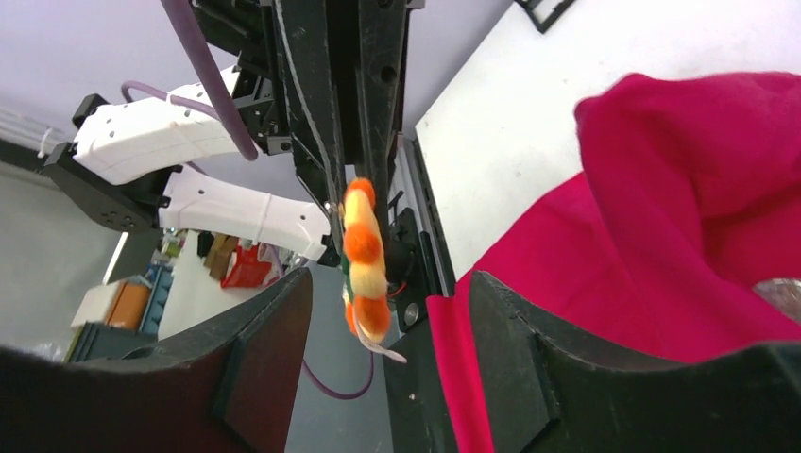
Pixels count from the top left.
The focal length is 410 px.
[request] Would the part of the red cloth at (661, 216) be in the half of this photo touching the neighbouring image if the neighbour went on the right?
[reply] yes
[request] Looking at this photo's reflection in a mirror, which side of the picture is the red cloth at (661, 216) on, right or left?
[reply] left
